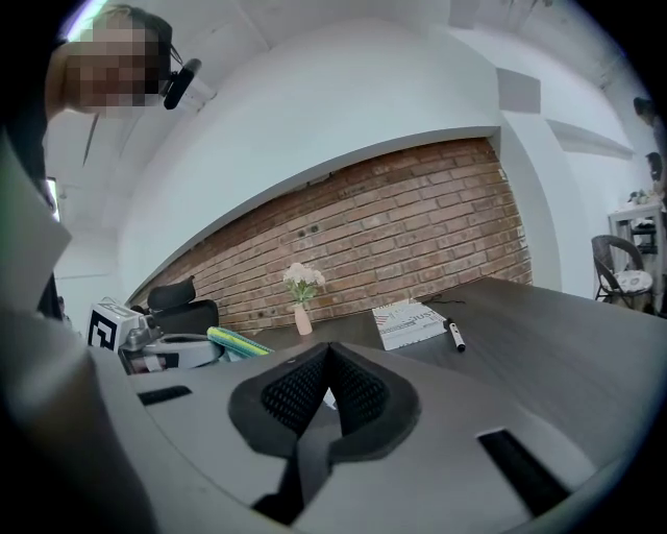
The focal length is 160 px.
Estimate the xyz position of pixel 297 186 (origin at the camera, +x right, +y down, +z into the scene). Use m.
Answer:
(-0.166, -0.392, 0.718)

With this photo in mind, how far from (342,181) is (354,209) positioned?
0.511ft

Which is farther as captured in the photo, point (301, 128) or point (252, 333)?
point (252, 333)

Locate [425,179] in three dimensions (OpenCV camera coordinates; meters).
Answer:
(0.443, -0.400, 0.614)

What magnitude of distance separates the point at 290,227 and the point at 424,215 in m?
0.66

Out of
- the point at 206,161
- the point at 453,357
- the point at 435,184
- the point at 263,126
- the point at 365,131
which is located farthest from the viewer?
the point at 206,161

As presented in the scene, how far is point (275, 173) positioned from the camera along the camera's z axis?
0.65m

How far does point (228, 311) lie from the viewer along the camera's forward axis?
929mm

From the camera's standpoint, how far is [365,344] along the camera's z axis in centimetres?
41.7

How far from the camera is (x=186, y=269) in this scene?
1.06m

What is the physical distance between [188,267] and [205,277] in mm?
289

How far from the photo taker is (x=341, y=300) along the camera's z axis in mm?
736

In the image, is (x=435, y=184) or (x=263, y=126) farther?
(x=263, y=126)

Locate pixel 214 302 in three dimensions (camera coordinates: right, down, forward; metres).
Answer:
(-0.646, 0.209, 0.735)

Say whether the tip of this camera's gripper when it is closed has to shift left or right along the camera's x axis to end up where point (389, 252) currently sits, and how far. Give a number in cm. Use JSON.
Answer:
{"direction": "right", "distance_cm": 26.8}

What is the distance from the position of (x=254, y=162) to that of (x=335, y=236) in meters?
0.57

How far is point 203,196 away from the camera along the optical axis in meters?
0.79

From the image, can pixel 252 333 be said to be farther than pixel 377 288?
Yes

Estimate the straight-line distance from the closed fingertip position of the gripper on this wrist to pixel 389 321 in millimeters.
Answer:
397

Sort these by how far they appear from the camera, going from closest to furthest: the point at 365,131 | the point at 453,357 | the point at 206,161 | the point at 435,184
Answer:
the point at 453,357 < the point at 365,131 < the point at 435,184 < the point at 206,161

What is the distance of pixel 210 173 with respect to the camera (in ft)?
2.54

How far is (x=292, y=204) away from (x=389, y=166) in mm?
525

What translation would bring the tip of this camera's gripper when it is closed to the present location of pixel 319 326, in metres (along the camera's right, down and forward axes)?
(-0.046, 0.227, 0.573)

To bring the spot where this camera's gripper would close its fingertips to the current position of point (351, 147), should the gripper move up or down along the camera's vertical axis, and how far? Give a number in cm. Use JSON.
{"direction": "up", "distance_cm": 54.2}

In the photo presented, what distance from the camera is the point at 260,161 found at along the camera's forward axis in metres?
0.67

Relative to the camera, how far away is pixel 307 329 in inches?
25.00

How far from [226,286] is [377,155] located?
1.15m
